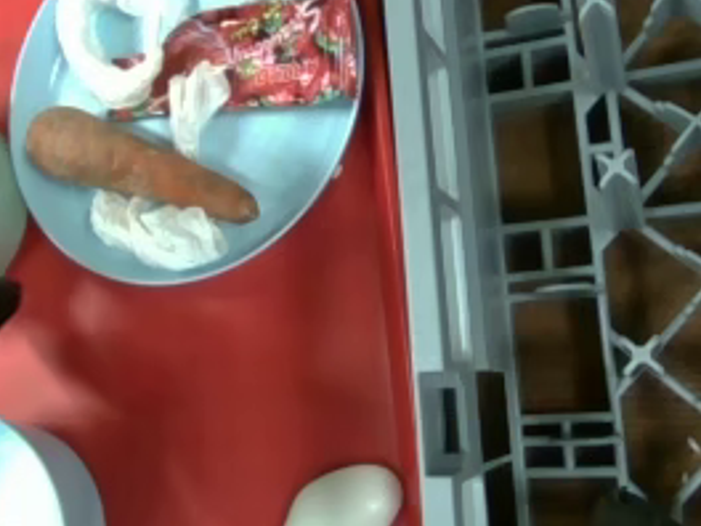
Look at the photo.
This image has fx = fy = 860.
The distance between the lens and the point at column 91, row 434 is 0.399 metres.
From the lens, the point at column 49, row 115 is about 0.390 metres away.
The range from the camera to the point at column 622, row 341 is 0.317 metres.
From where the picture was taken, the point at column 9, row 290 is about 0.353 metres away.
